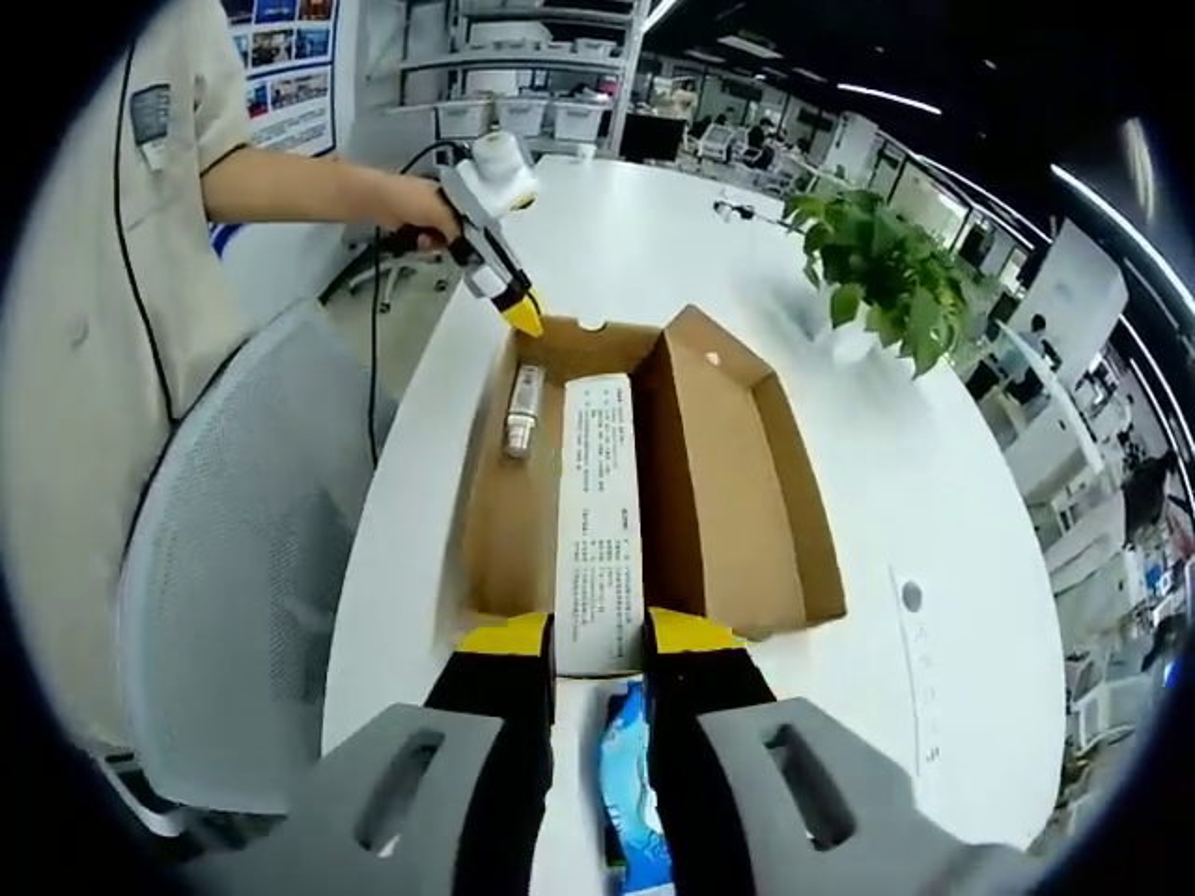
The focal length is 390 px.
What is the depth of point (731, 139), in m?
4.001
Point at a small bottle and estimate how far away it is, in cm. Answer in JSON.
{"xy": [523, 407], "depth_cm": 37.7}
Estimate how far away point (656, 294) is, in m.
0.609
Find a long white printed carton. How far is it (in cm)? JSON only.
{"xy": [600, 523], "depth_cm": 13.1}
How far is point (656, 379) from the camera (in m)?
0.385
